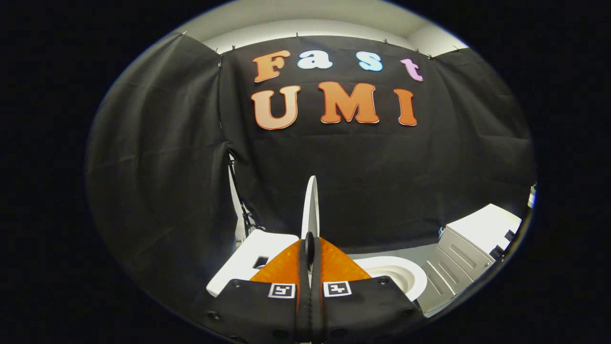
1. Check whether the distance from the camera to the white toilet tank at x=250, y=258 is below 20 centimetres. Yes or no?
No
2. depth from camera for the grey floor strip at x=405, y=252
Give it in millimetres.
Estimated at 1175 millimetres.
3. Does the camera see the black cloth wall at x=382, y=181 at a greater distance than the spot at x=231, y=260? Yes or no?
Yes
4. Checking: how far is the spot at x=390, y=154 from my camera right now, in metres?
It's about 1.007 metres away.
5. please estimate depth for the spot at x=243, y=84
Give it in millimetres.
Approximately 952 millimetres.
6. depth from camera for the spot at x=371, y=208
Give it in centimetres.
It's about 114.0 centimetres away.
